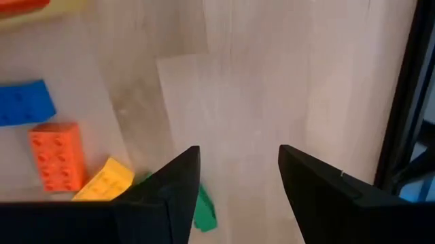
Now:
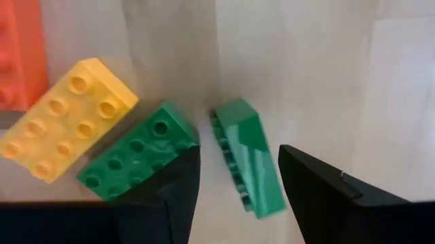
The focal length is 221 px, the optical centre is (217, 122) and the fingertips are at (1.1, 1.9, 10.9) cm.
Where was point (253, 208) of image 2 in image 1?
[198, 226]
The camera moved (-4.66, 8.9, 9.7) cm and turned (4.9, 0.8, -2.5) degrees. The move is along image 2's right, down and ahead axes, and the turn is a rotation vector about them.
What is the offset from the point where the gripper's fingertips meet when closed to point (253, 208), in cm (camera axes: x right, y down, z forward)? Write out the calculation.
Match in image 1: (198, 226)
Lens distortion: small
With the camera's turn undone = (198, 226) rotated by (-4.9, -0.8, 2.5) degrees = (189, 249)
Parallax in x = 189 - 253 = -64 px
Pixels from centre = 189 - 217 = -28 px
Depth = (focal length · move right - pixels from centre · move ahead) / parallax = (221 · (-4.66) - (-28) · 9.7) / (-64) = (-1029.86 - (-271.6)) / (-64) = -758.26 / (-64) = 11.8 cm
Right of the camera = (x - centre x) · depth / focal length = (253 - 217) · 11.8 / 221 = 1.9 cm
Down from the camera = (y - centre y) · depth / focal length = (208 - 122) · 11.8 / 221 = 4.6 cm
From the fingertips = (right, down, depth) - fingertips = (1.9, 4.6, 11.8) - (1.1, 1.9, 10.9) = (0.8, 2.7, 0.9) cm
If I closed now, would that point be between the fingertips? no
